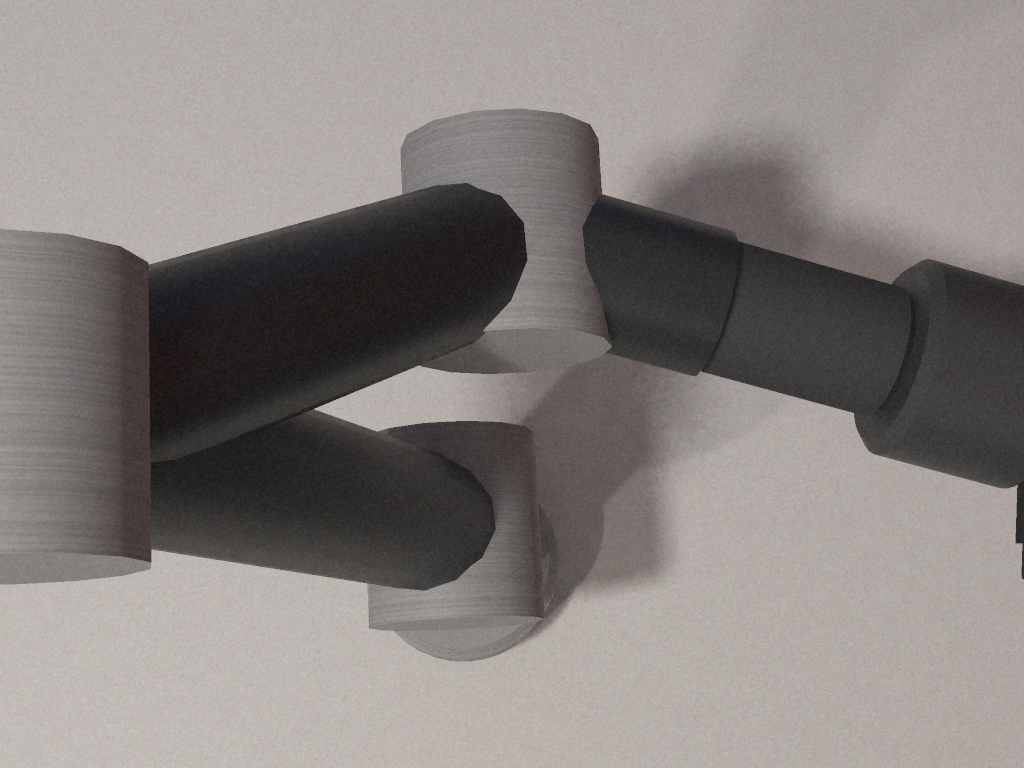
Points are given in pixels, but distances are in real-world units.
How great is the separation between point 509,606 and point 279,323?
8.13 inches

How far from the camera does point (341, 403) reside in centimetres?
79.4

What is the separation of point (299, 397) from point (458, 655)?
316mm

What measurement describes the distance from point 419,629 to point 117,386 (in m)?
0.293

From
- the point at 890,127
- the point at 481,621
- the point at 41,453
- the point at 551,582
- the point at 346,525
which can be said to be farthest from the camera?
the point at 890,127

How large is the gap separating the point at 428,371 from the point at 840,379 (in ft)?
0.935

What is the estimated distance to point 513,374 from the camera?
0.796 m

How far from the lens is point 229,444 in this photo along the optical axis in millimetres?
437

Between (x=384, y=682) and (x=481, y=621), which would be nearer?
(x=481, y=621)

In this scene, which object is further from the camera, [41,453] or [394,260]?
[394,260]

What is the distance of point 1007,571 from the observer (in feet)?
2.552

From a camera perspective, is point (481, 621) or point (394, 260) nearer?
point (394, 260)

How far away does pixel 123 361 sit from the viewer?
0.380 meters

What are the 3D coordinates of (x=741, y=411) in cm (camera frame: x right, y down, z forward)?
(10.5, 1.3, 79.3)

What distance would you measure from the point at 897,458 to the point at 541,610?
143 mm

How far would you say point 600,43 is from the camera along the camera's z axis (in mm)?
829

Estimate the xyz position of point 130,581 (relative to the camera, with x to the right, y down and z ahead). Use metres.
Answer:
(-0.171, 0.089, 0.777)

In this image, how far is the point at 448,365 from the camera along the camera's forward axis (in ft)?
1.837

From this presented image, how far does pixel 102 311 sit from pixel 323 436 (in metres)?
0.125

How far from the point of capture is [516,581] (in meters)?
0.612

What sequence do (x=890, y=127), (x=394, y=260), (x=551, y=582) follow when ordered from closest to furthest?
(x=394, y=260), (x=551, y=582), (x=890, y=127)

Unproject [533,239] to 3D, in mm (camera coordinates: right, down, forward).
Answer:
(6, -44, 522)

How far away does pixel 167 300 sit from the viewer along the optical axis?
1.343ft
